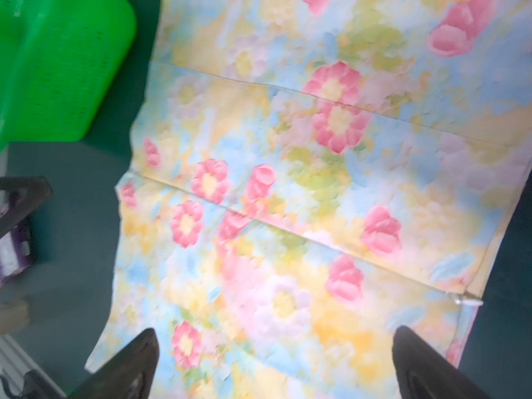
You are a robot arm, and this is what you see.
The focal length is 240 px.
the floral cloth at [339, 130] target offset from the jaw tips: right 6 cm; up 5 cm; forward 15 cm
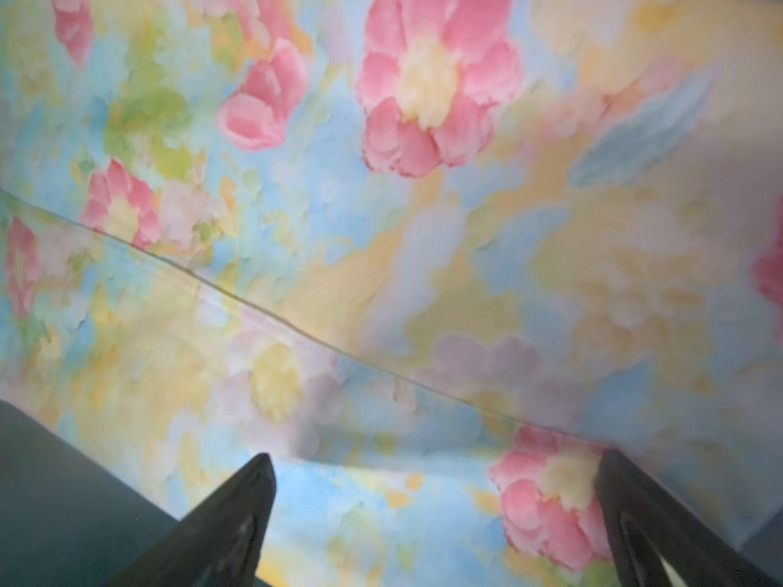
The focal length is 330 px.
the floral cloth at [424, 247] target offset from the jaw tips: left 0 cm; up 5 cm; forward 4 cm
